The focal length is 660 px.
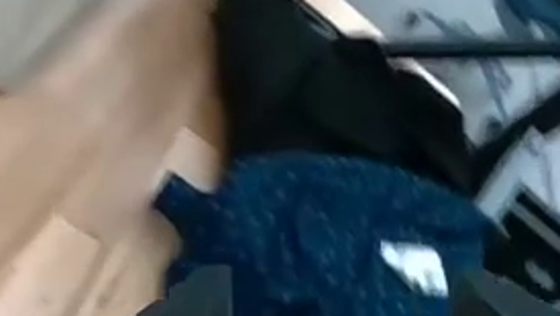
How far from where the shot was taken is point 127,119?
0.511 metres

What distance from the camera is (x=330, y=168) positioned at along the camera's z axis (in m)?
0.519

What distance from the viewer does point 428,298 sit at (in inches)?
18.65

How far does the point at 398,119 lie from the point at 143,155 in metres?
0.241

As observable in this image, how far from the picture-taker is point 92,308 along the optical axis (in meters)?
0.402

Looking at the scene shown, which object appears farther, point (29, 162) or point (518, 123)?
point (518, 123)

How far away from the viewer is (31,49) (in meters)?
0.435

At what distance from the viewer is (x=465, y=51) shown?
0.677 metres

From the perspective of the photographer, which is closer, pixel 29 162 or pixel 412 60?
pixel 29 162

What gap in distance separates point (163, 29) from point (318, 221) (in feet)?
0.780

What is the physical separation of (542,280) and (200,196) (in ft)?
1.772

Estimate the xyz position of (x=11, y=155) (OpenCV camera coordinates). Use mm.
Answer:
(-174, -1, 427)

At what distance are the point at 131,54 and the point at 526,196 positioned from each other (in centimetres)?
53.1

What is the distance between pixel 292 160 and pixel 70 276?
186 mm

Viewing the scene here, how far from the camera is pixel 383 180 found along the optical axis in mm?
535

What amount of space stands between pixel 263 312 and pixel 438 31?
3097mm

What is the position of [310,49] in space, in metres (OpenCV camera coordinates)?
(0.028, -0.099, 0.615)

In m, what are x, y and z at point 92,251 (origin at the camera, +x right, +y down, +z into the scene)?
(-0.121, 0.061, 0.425)

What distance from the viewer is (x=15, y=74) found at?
44.0 centimetres

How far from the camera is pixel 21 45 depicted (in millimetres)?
414
